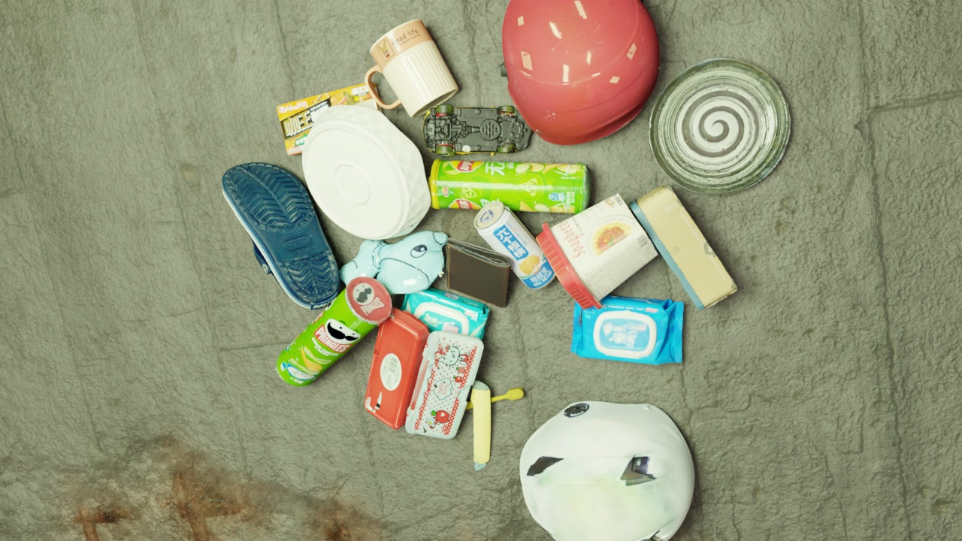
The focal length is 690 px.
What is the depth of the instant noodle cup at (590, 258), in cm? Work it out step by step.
Endpoints: (544, 224), (600, 307)
True size ≈ 13.4 cm
Size in pixels = √((600 - 544)² + (307 - 224)²) = 100 px
Distance from the camera = focal length · true size / size in pixels = 690 · 13.4 / 100 = 92.5 cm
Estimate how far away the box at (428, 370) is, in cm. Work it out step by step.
Endpoints: (424, 324), (389, 427)
True size ≈ 15.9 cm
Size in pixels = √((424 - 389)² + (427 - 324)²) = 109 px
Distance from the camera = focal length · true size / size in pixels = 690 · 15.9 / 109 = 100.7 cm
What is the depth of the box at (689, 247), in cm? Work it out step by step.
Endpoints: (648, 192), (721, 300)
True size ≈ 17.4 cm
Size in pixels = √((721 - 648)² + (300 - 192)²) = 130 px
Distance from the camera = focal length · true size / size in pixels = 690 · 17.4 / 130 = 92.4 cm
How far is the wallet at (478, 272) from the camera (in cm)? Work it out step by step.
Endpoints: (446, 263), (509, 280)
True size ≈ 9.3 cm
Size in pixels = √((509 - 446)² + (280 - 263)²) = 65 px
Distance from the camera = focal length · true size / size in pixels = 690 · 9.3 / 65 = 98.7 cm
